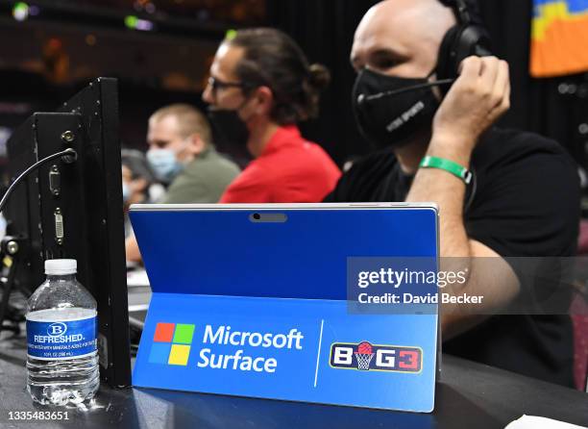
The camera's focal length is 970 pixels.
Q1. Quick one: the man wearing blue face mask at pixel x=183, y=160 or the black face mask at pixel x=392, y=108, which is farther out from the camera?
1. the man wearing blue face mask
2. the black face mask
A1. 1

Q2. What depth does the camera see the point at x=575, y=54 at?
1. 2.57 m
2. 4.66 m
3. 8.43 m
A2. 1

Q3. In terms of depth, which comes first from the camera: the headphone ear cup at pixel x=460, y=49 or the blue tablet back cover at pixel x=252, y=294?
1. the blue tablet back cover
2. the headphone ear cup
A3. 1

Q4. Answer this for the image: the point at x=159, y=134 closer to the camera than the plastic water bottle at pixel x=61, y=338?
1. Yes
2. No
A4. 2

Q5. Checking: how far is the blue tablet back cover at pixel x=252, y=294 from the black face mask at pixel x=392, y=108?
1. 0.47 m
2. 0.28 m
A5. 1

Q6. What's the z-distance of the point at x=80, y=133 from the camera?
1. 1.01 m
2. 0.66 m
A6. 1

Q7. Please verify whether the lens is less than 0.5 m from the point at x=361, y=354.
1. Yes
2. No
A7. 2

